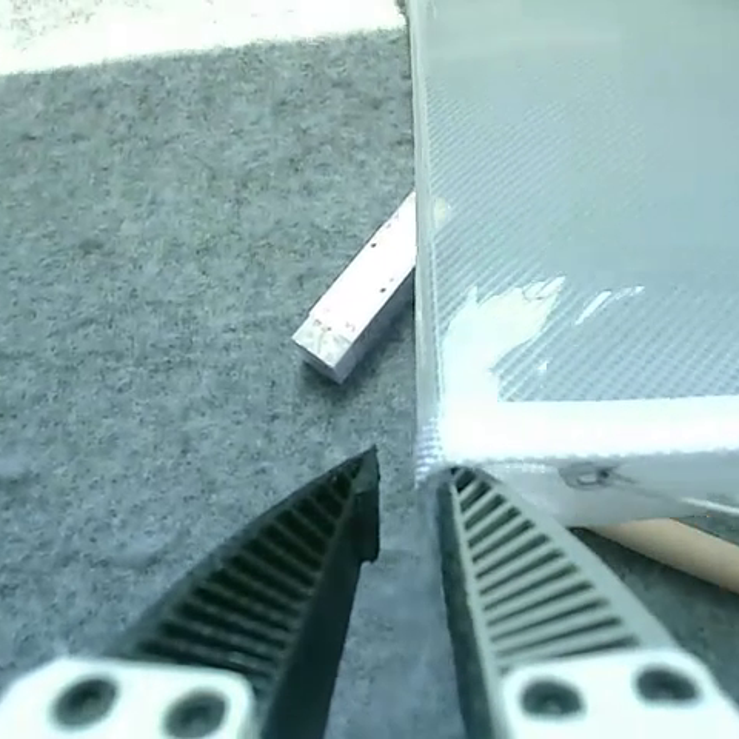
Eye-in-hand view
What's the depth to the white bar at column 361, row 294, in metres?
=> 0.194 m
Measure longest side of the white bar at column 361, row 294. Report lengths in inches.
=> 1.8 in
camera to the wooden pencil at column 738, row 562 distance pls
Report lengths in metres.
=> 0.163 m
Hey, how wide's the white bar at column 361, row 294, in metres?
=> 0.020 m
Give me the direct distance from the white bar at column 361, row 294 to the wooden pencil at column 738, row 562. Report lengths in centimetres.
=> 11.6 cm
